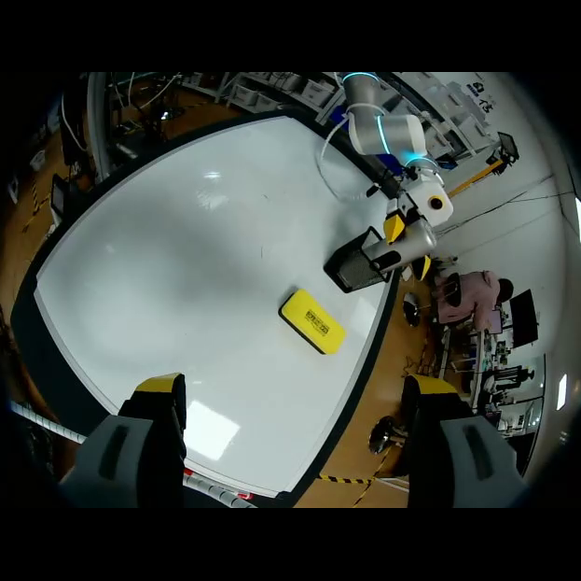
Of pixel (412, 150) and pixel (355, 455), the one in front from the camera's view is pixel (412, 150).
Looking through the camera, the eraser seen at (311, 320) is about 294 millimetres away.
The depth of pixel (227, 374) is 239 millimetres.
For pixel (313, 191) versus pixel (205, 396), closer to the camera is pixel (205, 396).
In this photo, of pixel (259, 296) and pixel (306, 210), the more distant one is pixel (306, 210).
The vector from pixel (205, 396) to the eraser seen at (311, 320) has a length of 190 millimetres.
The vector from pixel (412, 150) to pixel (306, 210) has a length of 313 millimetres.
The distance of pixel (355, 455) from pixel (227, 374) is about 1554 millimetres.
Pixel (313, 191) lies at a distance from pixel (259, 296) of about 291 millimetres.
